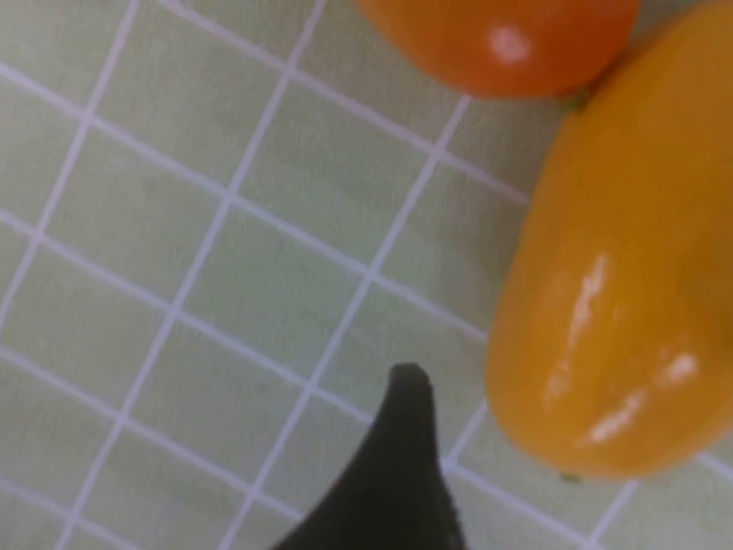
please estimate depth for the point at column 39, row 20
8.6 inches

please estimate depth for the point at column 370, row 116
8.3 inches

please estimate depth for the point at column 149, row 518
9.6 inches

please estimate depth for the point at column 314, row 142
8.4 inches

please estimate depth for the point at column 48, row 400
9.5 inches

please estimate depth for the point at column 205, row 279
8.9 inches

